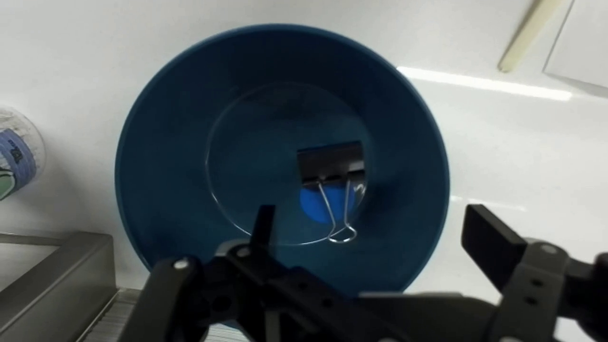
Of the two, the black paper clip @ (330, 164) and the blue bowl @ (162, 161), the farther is the blue bowl.
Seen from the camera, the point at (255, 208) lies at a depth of 25.3 cm.
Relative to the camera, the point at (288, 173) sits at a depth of 24.5 cm.
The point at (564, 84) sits 22.5 cm from the camera.
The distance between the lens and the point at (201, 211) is 23.8 cm.
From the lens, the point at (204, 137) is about 23.1 cm away.
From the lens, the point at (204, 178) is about 24.2 cm away.
